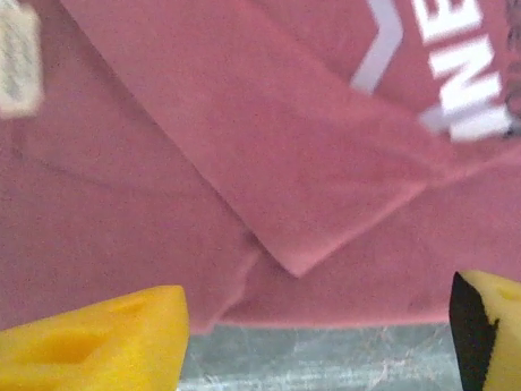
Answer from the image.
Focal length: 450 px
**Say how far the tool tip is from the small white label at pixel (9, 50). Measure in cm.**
about 15.6 cm

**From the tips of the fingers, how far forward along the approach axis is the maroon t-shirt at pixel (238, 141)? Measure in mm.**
about 102 mm

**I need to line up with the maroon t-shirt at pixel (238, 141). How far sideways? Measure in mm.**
left by 34 mm

